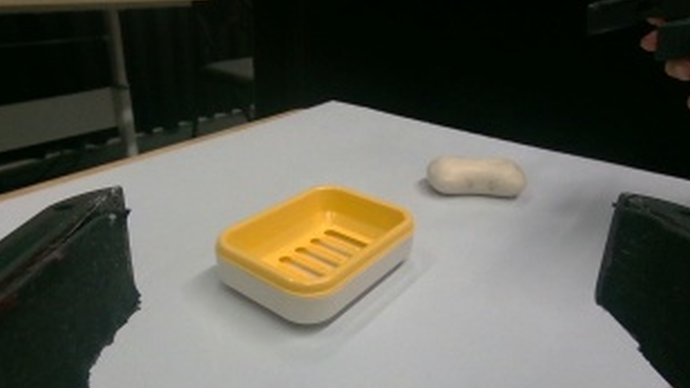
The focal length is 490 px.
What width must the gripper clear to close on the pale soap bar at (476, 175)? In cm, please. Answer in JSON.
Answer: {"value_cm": 3.5}
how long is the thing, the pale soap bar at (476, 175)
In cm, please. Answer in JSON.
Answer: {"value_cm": 9.4}
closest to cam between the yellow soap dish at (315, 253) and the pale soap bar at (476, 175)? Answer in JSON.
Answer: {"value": "yellow soap dish"}
